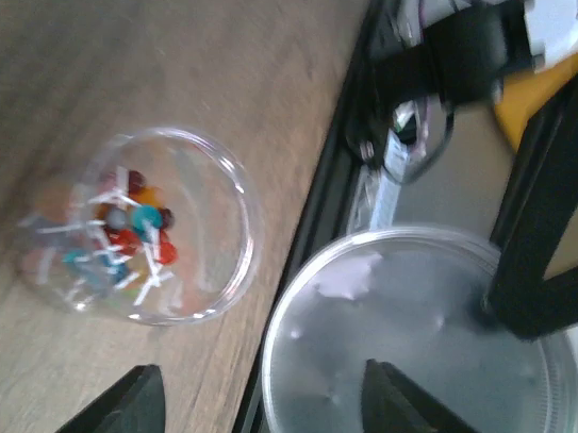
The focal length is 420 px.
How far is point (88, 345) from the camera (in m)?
0.24
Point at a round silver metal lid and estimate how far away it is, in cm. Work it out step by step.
Location: (395, 294)
Edge pixels: (263, 358), (574, 355)
Apparent size = √((574 - 263)² + (358 - 355)²) = 311 px
Real size ≈ 9.0 cm
Depth = focal length × real size / apparent size = 420 × 9.0 / 311 = 12.2 cm
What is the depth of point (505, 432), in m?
0.12
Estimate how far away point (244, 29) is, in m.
0.34
